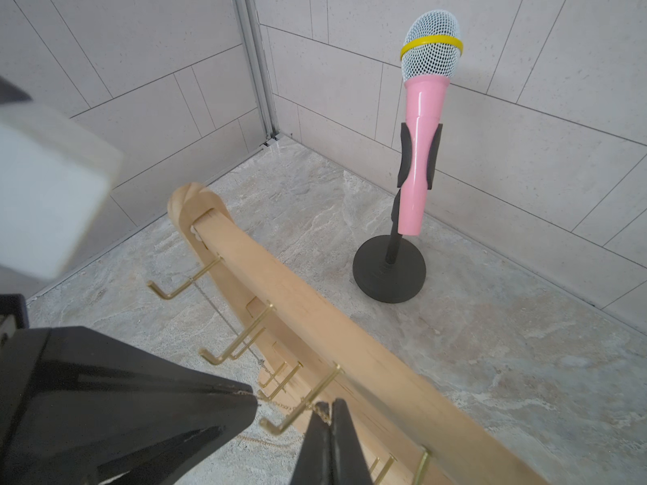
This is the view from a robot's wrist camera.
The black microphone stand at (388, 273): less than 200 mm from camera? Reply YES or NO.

NO

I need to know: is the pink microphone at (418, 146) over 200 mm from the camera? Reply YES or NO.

YES

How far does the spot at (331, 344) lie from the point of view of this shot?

roughly 103 mm

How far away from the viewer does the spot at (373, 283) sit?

roughly 417 mm

